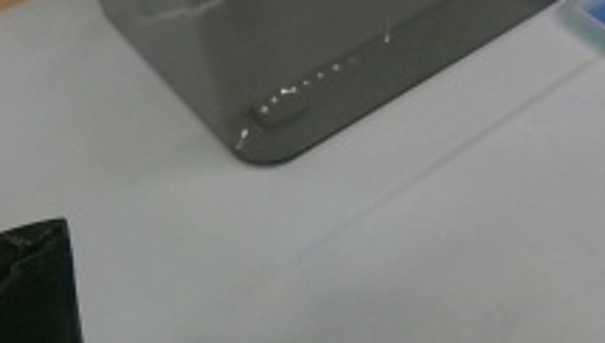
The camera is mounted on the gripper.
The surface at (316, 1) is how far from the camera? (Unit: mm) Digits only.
211
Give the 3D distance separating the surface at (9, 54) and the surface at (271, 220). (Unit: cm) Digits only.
17.7
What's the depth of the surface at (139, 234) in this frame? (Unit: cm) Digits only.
24.2
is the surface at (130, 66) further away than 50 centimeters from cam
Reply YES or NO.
NO.
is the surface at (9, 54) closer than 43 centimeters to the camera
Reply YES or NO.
YES.
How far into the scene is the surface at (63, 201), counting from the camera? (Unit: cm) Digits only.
25.6
